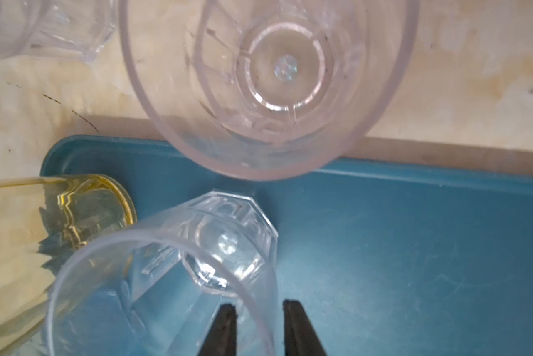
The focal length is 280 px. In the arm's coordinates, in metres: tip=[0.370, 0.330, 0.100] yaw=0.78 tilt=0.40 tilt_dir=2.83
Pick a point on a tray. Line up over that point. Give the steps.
Tray: at (472, 285)
Spot straight below the gripper: (283, 239)
Gap right in the picture: about 0.109 m
Gap up in the picture: about -0.019 m
Picture right, in the arm's axes = (cos(yaw), sin(yaw)) = (cos(0.78), sin(0.78)) = (0.711, 0.703)
Picture up, in the arm's axes = (-sin(yaw), cos(yaw)) = (-0.703, 0.711)
Move = gap right * picture right + gap up * picture up = 0.109 * (0.711, 0.703) + (-0.019) * (-0.703, 0.711) = (0.091, 0.063) m
Goal = tip + move = (0.370, 0.330) + (0.091, 0.063) = (0.461, 0.393) m
Distance to move = sqrt(0.091^2 + 0.063^2) = 0.111 m
Lined up to begin with (within 0.02 m)? 0.111 >= 0.02, so no
